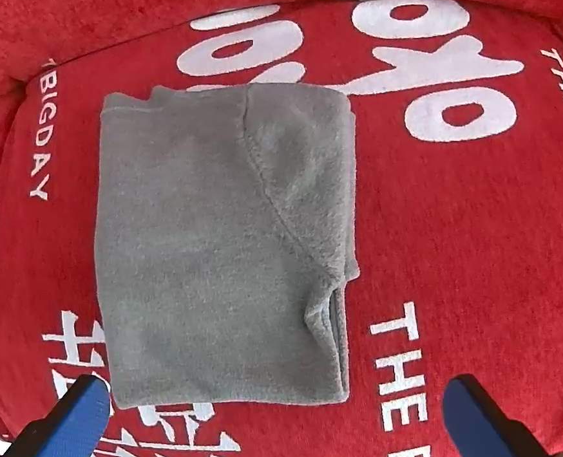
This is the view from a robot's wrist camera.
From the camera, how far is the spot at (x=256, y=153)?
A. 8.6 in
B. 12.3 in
B. 12.3 in
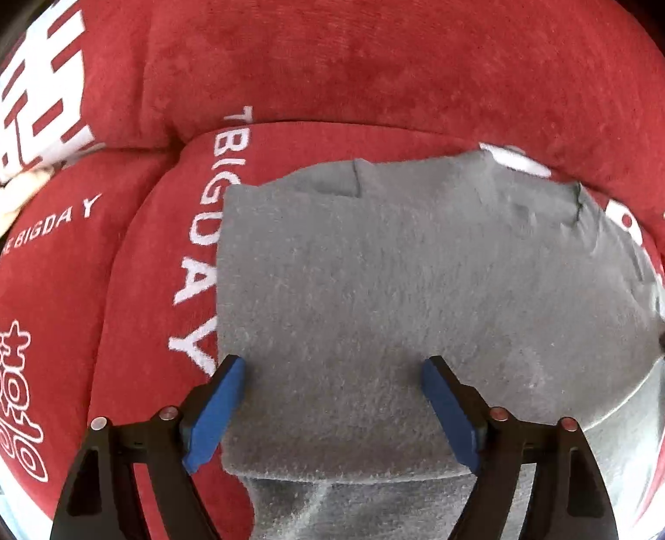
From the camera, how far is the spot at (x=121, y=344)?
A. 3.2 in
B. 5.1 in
B. 5.1 in
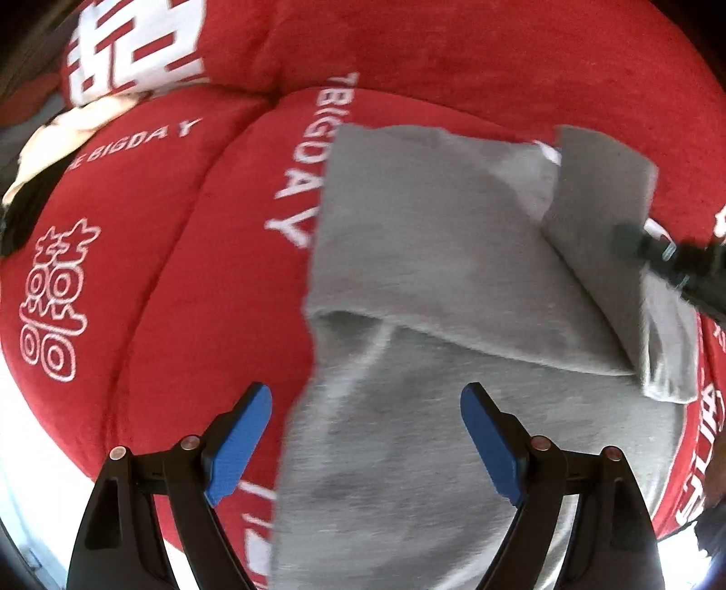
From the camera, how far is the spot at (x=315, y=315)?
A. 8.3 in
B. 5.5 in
B. 5.5 in
